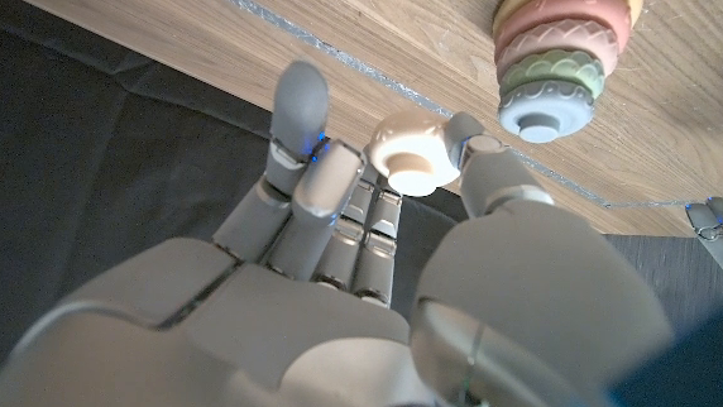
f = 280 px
Which object, the spot at 401,226 or the spot at 151,60, has more distance to the camera?
(a) the spot at 151,60
(b) the spot at 401,226
Answer: b
If I'm looking through this camera, how far away is the spot at 511,39?
(a) 0.22 meters
(b) 0.10 meters
Answer: a
Depth estimate for the spot at 130,95, please.
(a) 0.47 meters
(b) 0.25 meters
Answer: a
I want to know how far the spot at 114,4 is from the camera.
(a) 0.63 meters
(b) 1.89 meters
(c) 0.37 meters
(d) 1.09 meters
Answer: c
Give the depth of the spot at 162,111 relative to the camera.
(a) 0.24 meters
(b) 0.48 meters
Answer: b
how far away is the spot at 429,170 from the camera in this shot
(a) 0.05 meters
(b) 0.14 meters
(c) 0.08 meters
(d) 0.03 meters
Answer: b
